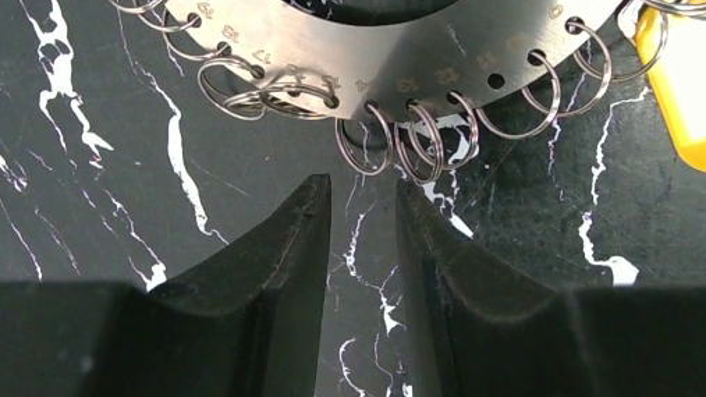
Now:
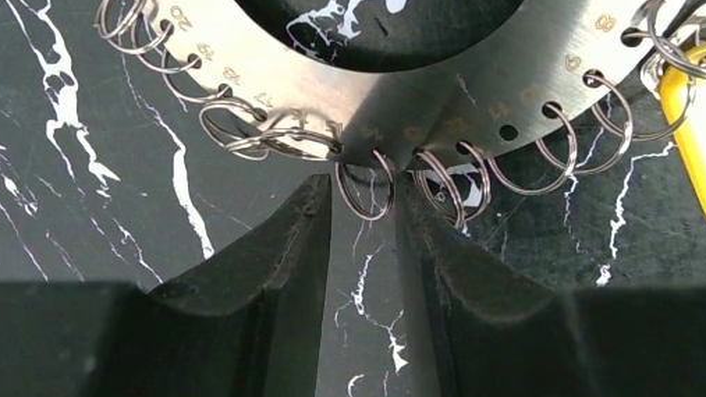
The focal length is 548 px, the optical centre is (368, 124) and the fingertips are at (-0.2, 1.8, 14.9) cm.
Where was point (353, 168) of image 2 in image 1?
[348, 127]
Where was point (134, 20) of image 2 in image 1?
out of view
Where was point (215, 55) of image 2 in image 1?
[214, 13]
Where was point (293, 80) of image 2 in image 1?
[290, 36]
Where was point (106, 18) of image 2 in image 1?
out of view
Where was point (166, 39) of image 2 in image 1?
out of view
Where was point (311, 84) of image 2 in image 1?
[308, 40]
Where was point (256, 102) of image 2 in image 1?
[254, 59]
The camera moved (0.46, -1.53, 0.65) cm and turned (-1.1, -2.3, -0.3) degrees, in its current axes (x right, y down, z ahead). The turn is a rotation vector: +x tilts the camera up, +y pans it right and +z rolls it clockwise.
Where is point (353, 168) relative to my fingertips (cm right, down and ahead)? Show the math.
Match in image 1: (348, 127)
Lens distortion: small
With the camera's turn undone = (348, 127) rotated by (1.1, 2.3, 0.3) degrees = (370, 116)
Parallax in y = 116 − 168 = -52 px
Pixels from centre = 116 − 124 = -8 px
Depth = (focal length × move down − pixels from centre × move ahead) / parallax = (548 × (-1.53) − (-8) × 0.65) / (-52) = (-838.44 − (-5.2)) / (-52) = -833.24 / (-52) = 16.0 cm
Right of the camera = (x − centre x) × depth / focal length = (353 − 368) × 16.0 / 548 = -0.4 cm
Down from the camera = (y − centre y) × depth / focal length = (168 − 124) × 16.0 / 548 = 1.3 cm
Offset = (right, down, depth) − fingertips = (-0.4, 1.3, 16.0) − (-0.2, 1.8, 14.9) = (-0.2, -0.5, 1.1) cm
Between the fingers? maybe
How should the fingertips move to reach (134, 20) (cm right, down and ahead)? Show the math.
Match in image 1: out of view, so can't triangulate
Estimated depth ≈ 14.5 cm
Right of the camera = (x − centre x) × depth / focal length = (134 − 368) × 14.5 / 548 = -6.2 cm
Down from the camera = (y − centre y) × depth / focal length = (20 − 124) × 14.5 / 548 = -2.8 cm
Offset = (right, down, depth) − fingertips = (-6.2, -2.8, 14.5) − (-0.2, 1.8, 14.9) = (-6.0, -4.6, -0.4) cm
Between the fingers? no
